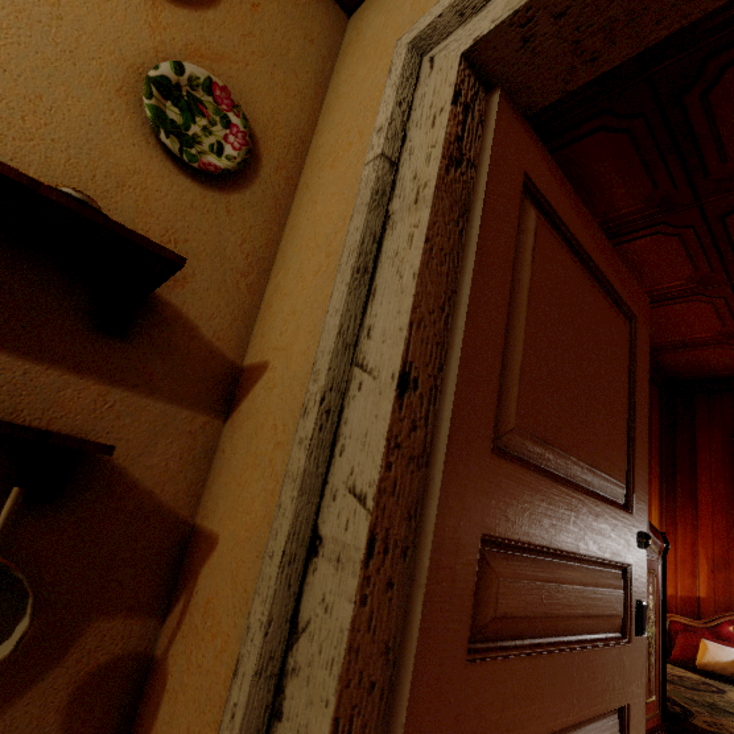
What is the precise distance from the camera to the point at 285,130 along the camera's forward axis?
144cm

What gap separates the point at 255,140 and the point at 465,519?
127 centimetres

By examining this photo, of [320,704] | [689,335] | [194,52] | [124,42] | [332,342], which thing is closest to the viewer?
[320,704]

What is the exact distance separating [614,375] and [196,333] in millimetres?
1257

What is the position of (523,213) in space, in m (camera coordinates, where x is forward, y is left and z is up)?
(1.05, -0.38, 0.38)

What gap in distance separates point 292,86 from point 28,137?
33.1 inches

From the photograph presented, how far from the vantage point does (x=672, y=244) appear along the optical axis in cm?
246

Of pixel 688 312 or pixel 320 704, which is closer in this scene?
pixel 320 704

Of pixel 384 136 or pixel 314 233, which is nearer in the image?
pixel 384 136

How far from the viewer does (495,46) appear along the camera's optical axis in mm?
928

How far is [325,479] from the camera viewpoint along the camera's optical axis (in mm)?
755

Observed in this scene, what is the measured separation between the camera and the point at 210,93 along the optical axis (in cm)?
125

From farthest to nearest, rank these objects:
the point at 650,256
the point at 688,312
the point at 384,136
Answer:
the point at 688,312 → the point at 650,256 → the point at 384,136

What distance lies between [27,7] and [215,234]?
598mm

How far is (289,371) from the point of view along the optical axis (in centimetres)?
101

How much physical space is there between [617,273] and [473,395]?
0.97 meters

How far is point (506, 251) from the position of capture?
938mm

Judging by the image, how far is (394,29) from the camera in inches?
51.5

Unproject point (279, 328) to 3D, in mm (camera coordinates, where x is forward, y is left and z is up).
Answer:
(1142, 235, 103)

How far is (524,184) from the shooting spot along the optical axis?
1.06m

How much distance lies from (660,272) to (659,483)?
214 centimetres

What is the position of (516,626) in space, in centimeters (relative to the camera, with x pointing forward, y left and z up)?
(83, -30, -52)
